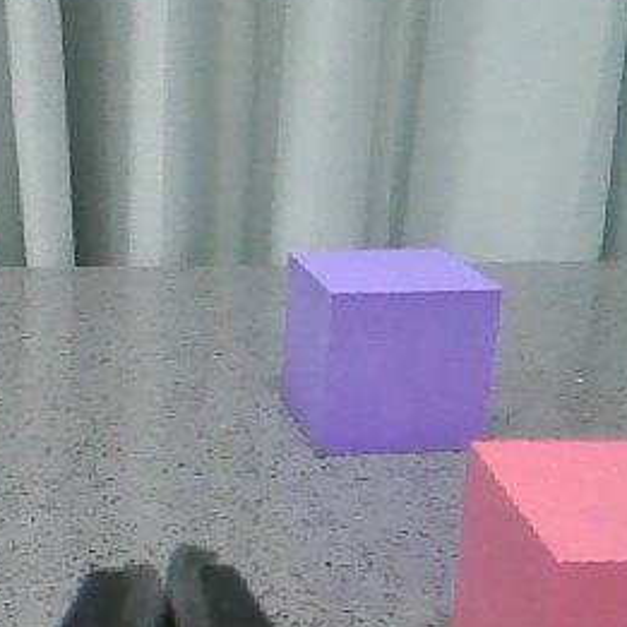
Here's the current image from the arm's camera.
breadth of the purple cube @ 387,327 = 80 millimetres
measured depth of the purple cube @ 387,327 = 399 millimetres
